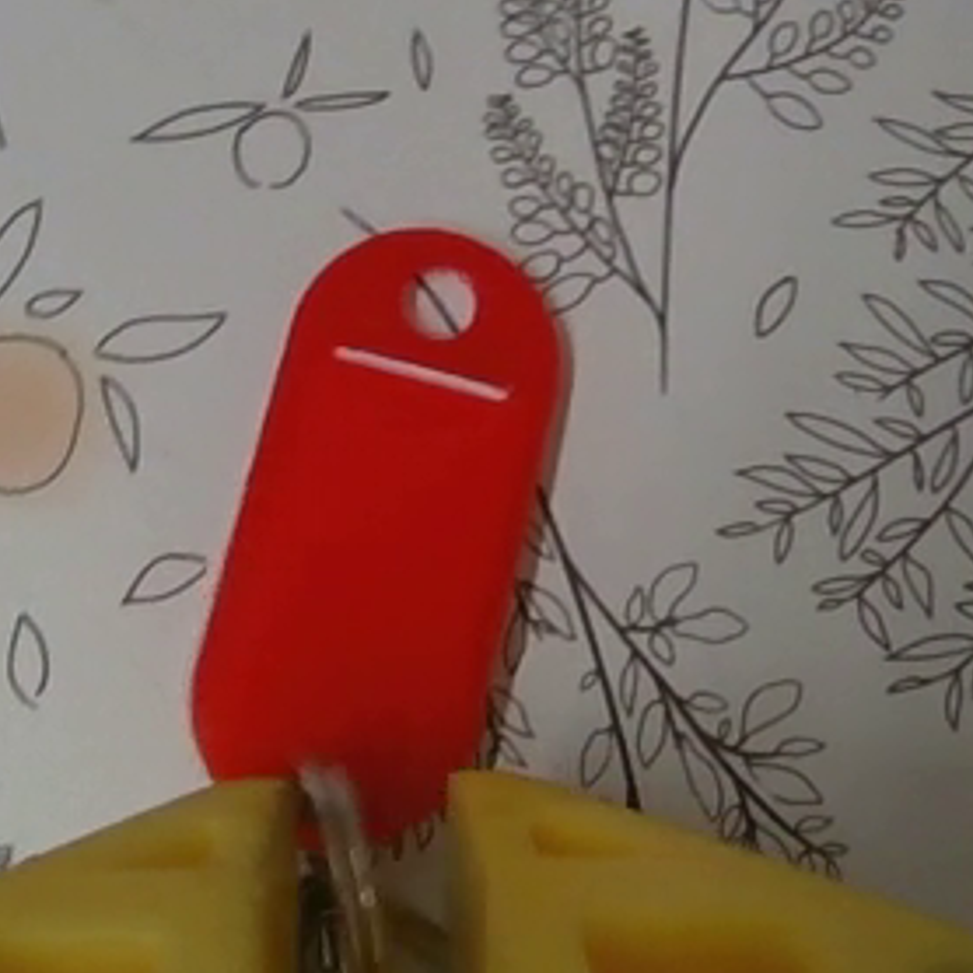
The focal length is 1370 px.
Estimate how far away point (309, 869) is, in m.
0.103
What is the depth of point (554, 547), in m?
0.110
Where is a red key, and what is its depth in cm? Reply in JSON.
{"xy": [358, 617], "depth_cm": 10.5}
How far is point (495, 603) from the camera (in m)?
0.105
